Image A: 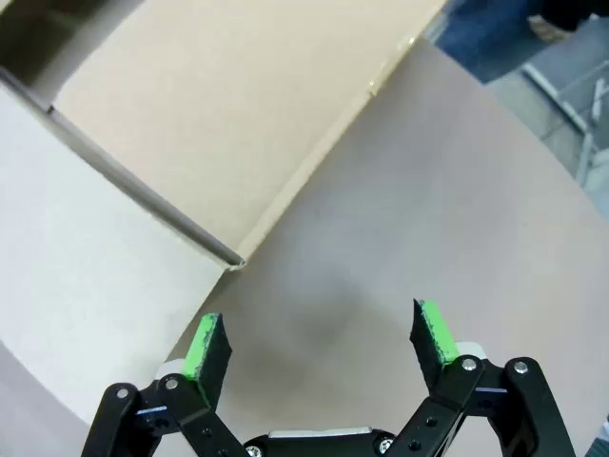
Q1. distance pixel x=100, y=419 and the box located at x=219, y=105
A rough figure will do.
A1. 0.13m.

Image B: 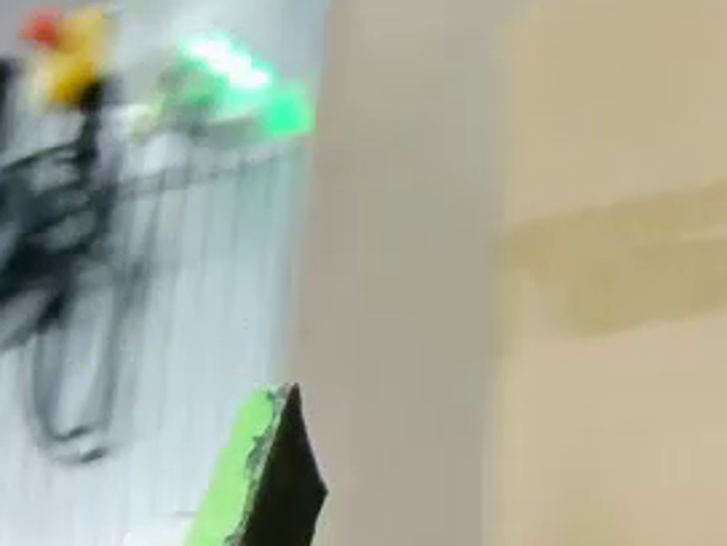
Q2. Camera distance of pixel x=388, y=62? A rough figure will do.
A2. 0.56m.

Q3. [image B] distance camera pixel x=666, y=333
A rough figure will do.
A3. 0.31m.

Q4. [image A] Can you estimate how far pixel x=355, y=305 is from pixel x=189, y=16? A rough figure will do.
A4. 0.21m.

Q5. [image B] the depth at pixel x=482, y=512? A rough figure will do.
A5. 0.43m.

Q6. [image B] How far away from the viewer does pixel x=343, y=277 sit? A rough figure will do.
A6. 0.52m.

